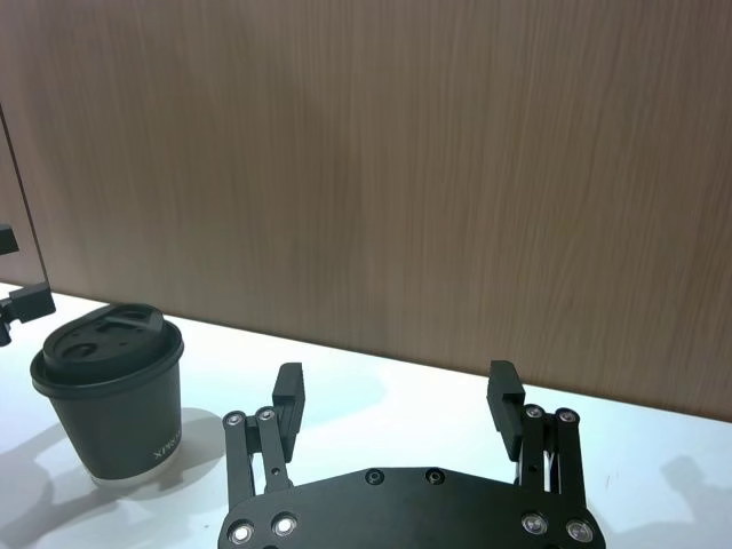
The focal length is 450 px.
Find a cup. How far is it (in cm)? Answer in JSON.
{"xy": [108, 374], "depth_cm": 26.6}
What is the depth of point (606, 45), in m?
0.31
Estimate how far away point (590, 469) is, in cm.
32.6
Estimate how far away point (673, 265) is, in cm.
34.4
